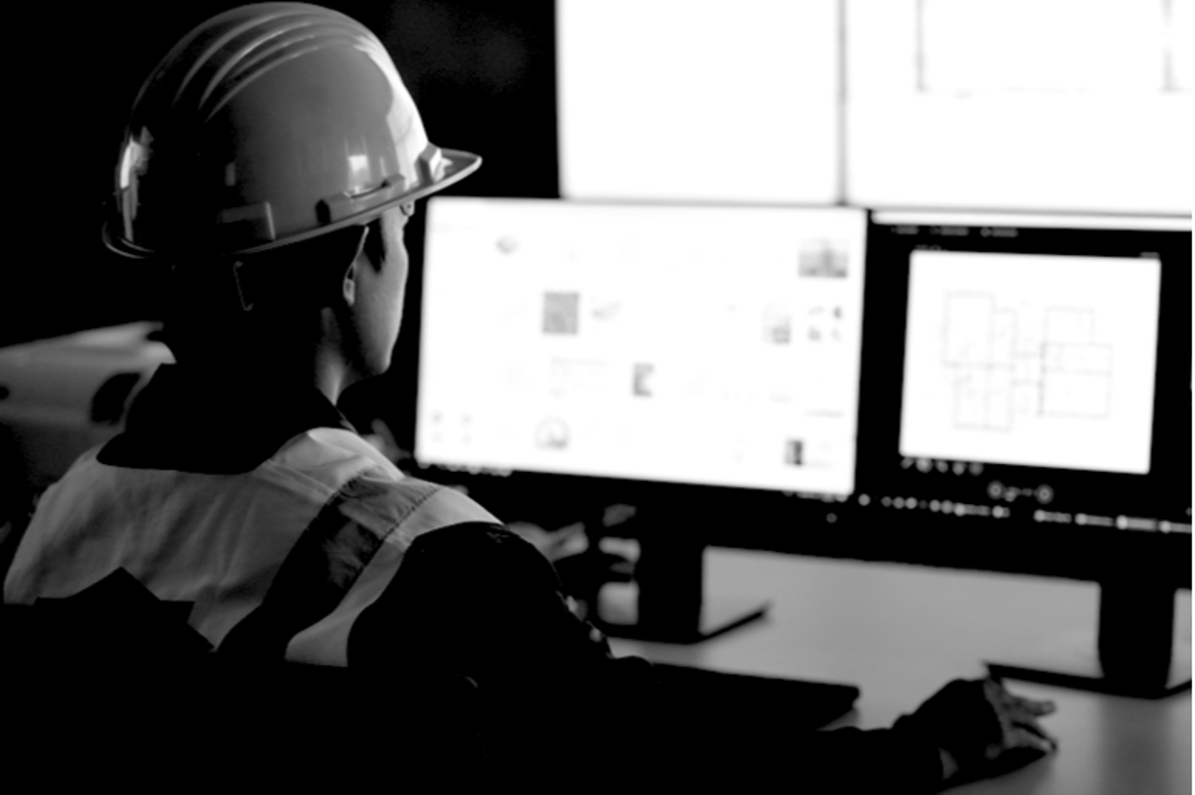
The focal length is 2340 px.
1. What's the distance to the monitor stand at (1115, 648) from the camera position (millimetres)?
Approx. 1990 millimetres.
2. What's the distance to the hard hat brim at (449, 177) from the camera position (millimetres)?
Approx. 1810 millimetres.
